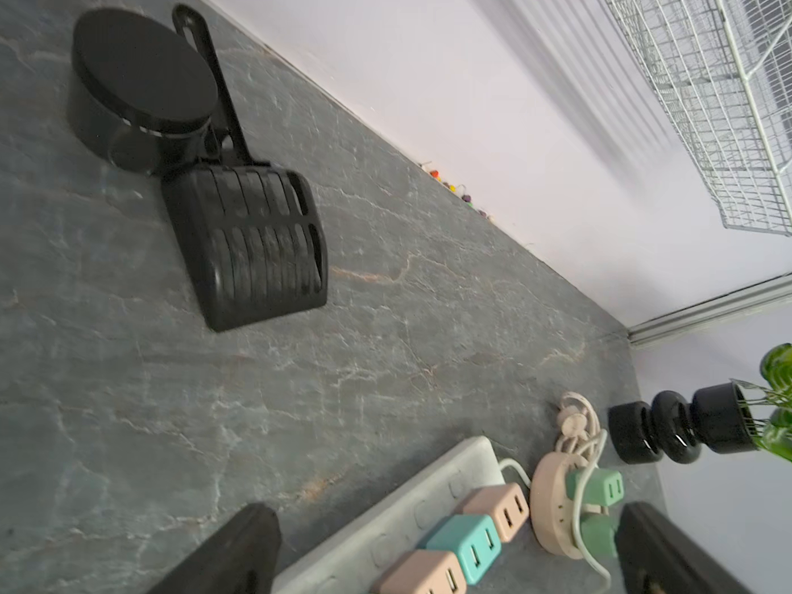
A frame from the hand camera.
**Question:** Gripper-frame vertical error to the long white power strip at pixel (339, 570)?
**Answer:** down: 15.4cm

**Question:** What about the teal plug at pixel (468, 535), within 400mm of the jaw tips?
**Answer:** yes

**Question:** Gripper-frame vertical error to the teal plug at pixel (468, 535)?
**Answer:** down: 15.4cm

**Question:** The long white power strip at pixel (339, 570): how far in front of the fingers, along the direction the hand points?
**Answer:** about 7.9cm

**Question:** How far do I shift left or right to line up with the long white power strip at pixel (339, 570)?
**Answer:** left: 6.2cm

